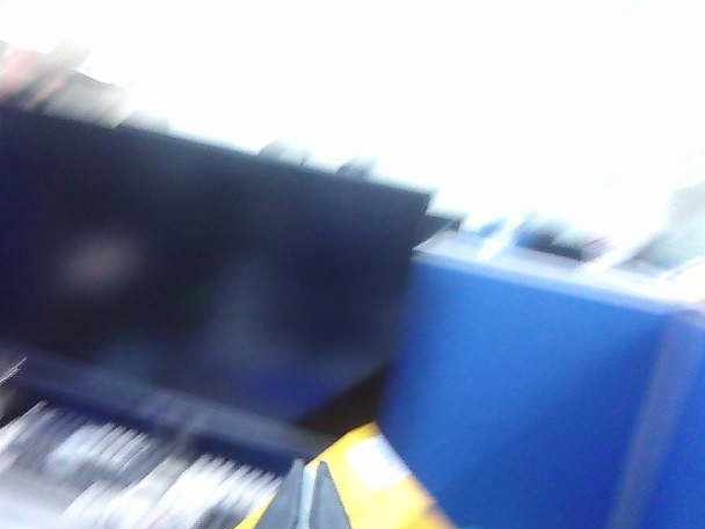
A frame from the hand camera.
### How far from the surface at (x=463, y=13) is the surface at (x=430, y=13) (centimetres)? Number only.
9.0

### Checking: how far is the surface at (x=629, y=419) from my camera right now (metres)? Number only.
0.731

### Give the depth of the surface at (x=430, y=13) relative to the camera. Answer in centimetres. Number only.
144.3

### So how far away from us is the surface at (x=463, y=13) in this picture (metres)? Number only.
1.448

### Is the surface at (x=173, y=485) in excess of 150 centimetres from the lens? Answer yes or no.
No

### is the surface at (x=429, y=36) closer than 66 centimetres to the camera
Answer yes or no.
No

